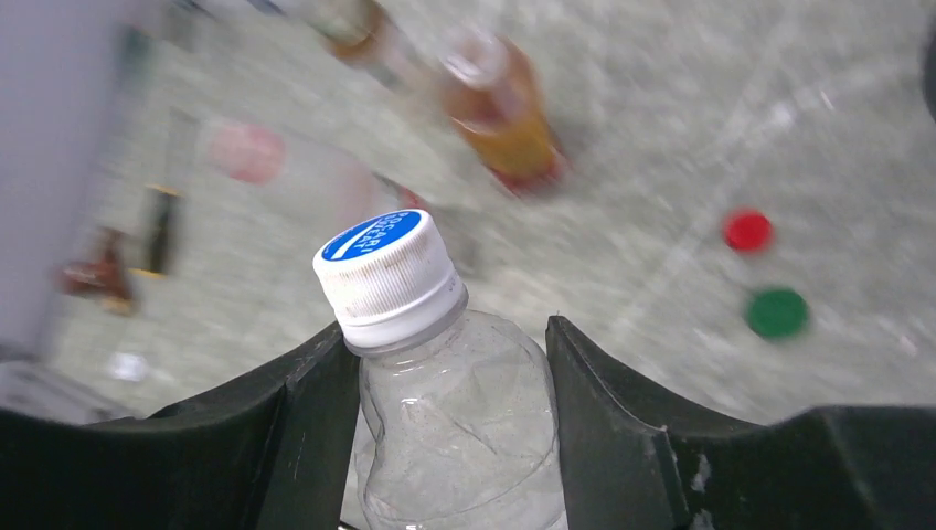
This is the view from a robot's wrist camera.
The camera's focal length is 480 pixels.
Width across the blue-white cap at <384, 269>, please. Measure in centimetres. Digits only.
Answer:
3.0
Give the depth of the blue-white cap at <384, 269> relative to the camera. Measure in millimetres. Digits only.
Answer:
107
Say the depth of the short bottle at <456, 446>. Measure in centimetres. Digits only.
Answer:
11.7
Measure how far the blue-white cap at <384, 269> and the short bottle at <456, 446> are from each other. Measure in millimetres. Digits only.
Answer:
47
